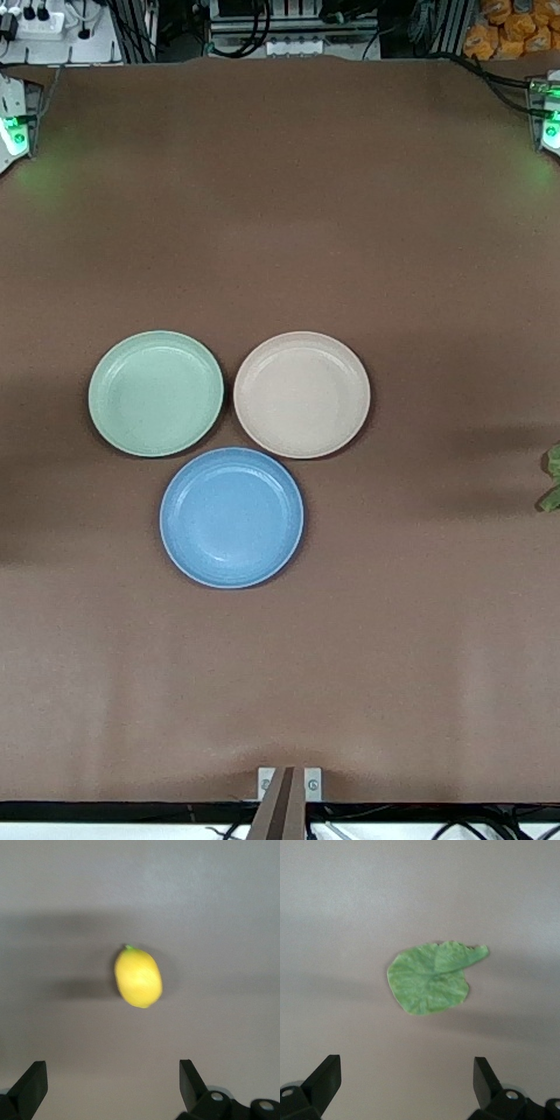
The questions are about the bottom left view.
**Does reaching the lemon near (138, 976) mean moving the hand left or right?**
Right for the lemon near (138, 976).

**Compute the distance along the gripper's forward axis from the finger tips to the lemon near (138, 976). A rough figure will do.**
The lemon near (138, 976) is 6 inches ahead.

